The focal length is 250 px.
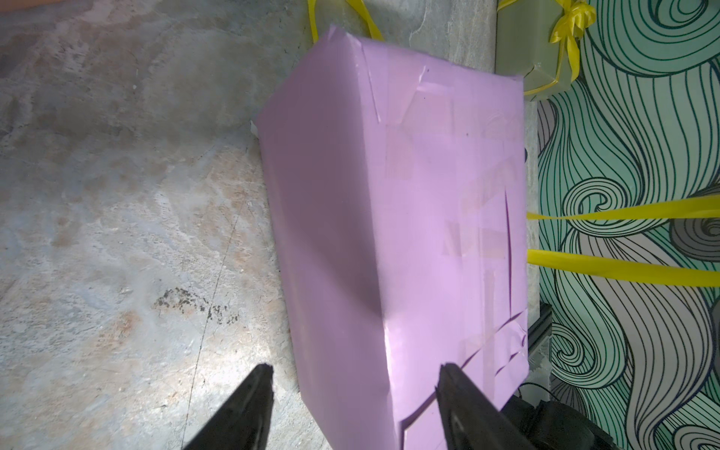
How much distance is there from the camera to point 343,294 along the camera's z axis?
0.448 ft

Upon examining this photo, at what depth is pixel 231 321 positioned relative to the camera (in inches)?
8.06

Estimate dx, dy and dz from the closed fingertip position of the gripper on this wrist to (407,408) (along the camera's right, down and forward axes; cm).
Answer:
(2.7, 3.7, 3.6)

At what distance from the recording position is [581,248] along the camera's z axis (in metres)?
0.56

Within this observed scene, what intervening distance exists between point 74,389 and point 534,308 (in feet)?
2.35

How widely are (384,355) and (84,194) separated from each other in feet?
0.64

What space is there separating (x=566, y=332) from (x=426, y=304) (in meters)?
0.70

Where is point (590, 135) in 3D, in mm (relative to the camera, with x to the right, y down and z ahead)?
(478, -179, 511)

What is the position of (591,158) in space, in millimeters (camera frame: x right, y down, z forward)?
(485, -138, 515)

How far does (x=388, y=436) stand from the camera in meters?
0.13

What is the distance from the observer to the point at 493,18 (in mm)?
399

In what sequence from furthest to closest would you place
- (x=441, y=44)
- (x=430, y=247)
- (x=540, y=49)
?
(x=540, y=49), (x=441, y=44), (x=430, y=247)

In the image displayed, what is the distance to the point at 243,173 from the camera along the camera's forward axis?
0.20 m

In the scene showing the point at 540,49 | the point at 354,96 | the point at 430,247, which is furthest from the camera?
the point at 540,49

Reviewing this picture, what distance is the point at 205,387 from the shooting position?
0.20 m

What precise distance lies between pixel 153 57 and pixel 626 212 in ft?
2.42

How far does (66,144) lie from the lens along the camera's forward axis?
14.7 cm

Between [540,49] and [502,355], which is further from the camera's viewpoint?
[540,49]

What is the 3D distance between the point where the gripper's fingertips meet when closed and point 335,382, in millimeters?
84

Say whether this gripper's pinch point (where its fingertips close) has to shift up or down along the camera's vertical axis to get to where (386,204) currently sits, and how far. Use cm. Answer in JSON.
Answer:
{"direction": "up", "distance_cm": 6.1}

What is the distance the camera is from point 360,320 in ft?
0.43

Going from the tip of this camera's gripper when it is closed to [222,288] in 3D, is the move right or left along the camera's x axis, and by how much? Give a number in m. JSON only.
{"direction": "left", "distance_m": 0.105}

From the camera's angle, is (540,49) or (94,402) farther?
(540,49)

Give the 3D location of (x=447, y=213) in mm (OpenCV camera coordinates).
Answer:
(51, -8, 140)

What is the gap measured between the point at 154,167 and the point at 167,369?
0.443 feet

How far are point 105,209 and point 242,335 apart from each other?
125 mm

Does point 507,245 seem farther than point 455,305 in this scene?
Yes
